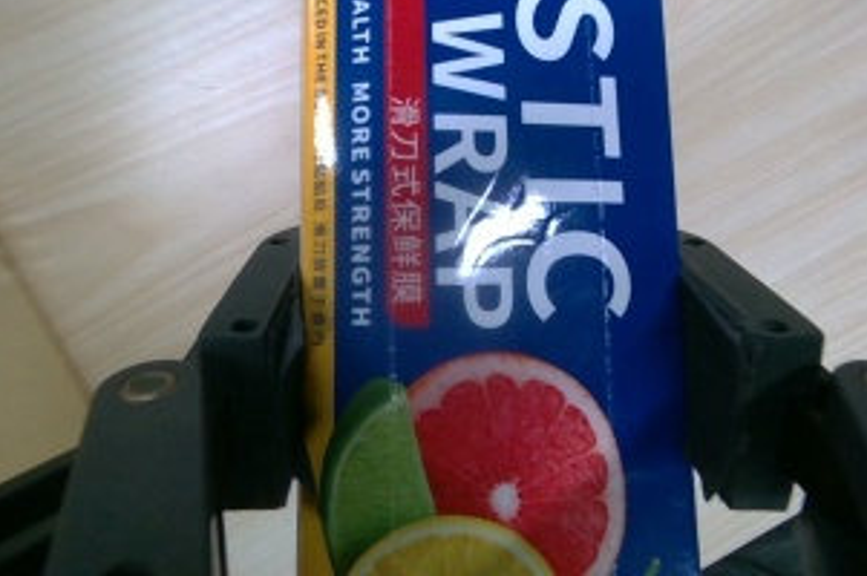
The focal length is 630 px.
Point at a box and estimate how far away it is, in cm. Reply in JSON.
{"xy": [491, 266], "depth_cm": 8.6}
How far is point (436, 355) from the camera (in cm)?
8.3
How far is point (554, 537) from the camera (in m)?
0.079
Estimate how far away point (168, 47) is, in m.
0.219
